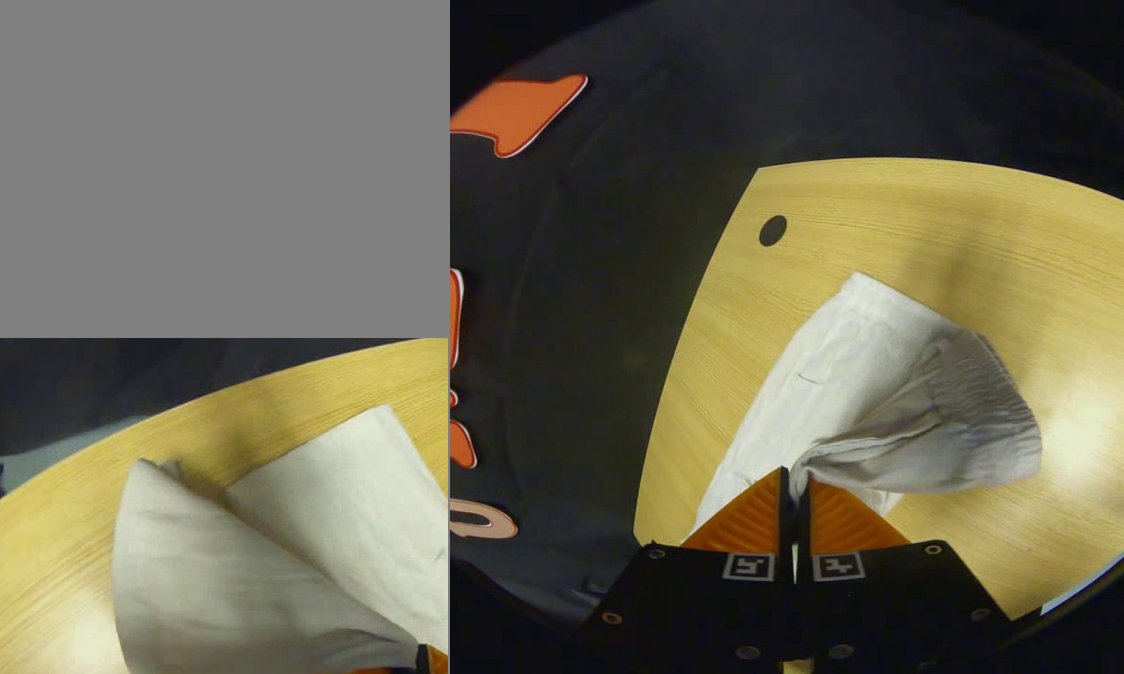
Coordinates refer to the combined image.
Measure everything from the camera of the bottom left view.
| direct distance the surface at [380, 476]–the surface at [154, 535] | 226 mm |
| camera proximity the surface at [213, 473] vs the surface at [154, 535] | The surface at [154, 535] |
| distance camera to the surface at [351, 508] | 312 mm |
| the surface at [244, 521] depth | 292 mm |
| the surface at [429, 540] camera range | 312 mm |
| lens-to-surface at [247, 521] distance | 292 mm |
